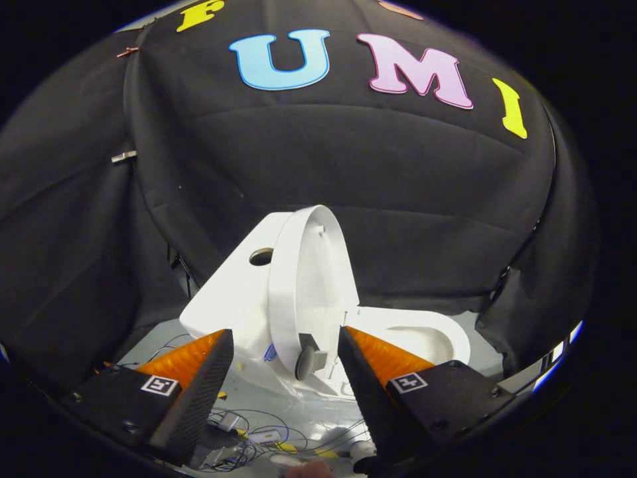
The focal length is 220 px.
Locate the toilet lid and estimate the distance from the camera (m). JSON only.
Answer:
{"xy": [311, 285], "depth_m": 0.411}

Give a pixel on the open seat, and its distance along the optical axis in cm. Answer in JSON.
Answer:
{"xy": [421, 335], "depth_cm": 56.7}

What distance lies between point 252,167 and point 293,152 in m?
0.150

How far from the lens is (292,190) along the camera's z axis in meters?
0.706

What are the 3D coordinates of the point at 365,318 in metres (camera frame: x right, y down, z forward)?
(0.139, 0.252, 0.562)

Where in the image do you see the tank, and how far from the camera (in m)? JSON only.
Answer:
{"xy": [241, 285], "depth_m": 0.296}

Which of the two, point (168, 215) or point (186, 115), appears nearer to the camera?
point (186, 115)

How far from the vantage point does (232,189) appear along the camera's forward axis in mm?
715

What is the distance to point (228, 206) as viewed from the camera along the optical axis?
759 mm

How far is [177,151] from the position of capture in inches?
24.37

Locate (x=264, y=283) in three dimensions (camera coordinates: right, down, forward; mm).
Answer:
(-77, 73, 301)

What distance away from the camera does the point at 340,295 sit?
0.575 metres

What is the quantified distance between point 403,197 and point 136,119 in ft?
3.370

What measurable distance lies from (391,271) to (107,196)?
121.1 centimetres

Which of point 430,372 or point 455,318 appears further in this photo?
point 455,318

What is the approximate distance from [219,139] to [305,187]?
1.155 feet

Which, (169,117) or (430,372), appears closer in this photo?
(430,372)

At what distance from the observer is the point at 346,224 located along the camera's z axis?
2.529 ft

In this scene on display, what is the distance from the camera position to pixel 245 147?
24.38 inches

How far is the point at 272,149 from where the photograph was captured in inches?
24.49

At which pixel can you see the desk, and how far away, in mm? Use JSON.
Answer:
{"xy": [255, 398], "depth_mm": 590}
